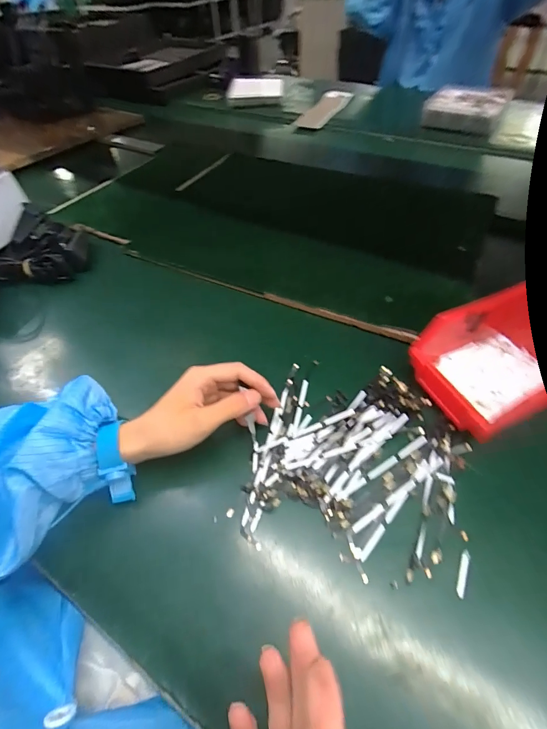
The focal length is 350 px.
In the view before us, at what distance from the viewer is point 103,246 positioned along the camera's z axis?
564mm

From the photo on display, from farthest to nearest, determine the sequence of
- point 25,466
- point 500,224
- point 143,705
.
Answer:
point 500,224
point 143,705
point 25,466

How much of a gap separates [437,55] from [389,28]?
0.178 metres

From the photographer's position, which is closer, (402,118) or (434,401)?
(434,401)

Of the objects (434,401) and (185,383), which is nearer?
(185,383)

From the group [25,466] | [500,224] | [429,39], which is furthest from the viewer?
[429,39]

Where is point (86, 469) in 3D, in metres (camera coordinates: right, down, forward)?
(-0.154, 0.086, 0.289)

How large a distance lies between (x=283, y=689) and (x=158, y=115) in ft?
4.506

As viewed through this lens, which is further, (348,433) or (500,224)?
(500,224)

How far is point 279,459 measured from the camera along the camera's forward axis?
0.324 m

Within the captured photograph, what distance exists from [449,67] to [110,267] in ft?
4.022

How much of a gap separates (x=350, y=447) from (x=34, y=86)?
1450 mm

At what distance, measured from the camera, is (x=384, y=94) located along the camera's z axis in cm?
106.7

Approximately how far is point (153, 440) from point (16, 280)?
0.403 meters

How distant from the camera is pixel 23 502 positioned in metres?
0.273

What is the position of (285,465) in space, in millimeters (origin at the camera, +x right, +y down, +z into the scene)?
(11, 92, 321)

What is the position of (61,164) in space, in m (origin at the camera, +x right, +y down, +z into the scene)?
(-0.519, -0.491, 0.859)

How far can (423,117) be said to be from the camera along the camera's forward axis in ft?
2.769

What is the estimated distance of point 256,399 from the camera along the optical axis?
1.035 feet

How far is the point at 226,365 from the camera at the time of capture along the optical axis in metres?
0.316

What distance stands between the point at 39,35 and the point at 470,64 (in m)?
1.237

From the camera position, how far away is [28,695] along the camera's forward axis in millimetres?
264

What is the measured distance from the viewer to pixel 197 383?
304mm
